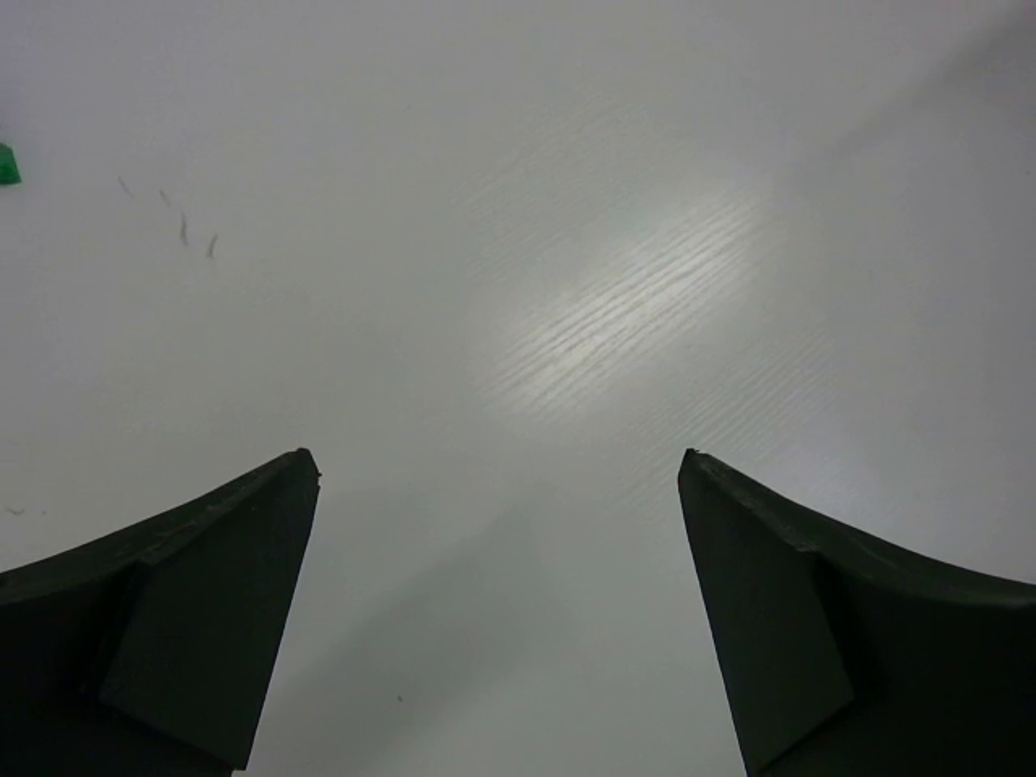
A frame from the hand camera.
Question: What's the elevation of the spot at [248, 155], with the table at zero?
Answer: 0.000 meters

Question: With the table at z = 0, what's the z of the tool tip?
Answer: 0.195 meters

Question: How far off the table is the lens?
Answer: 0.346 meters

